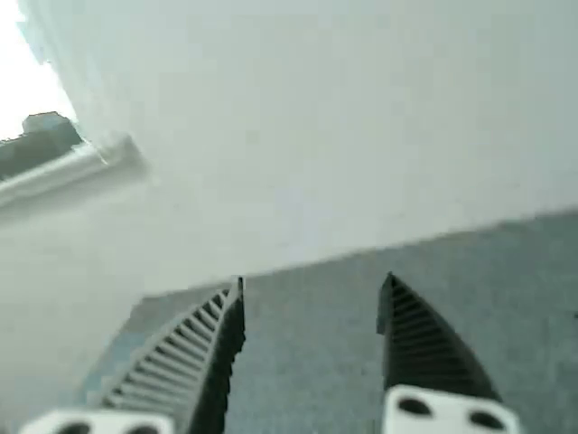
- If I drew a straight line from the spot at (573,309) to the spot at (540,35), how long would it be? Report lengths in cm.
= 27.6
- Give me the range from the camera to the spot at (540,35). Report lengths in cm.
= 42.0
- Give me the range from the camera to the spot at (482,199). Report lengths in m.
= 0.517
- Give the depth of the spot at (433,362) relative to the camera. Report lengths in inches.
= 3.5
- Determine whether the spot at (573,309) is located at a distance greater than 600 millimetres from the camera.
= No.
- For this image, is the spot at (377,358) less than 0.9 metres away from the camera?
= Yes.
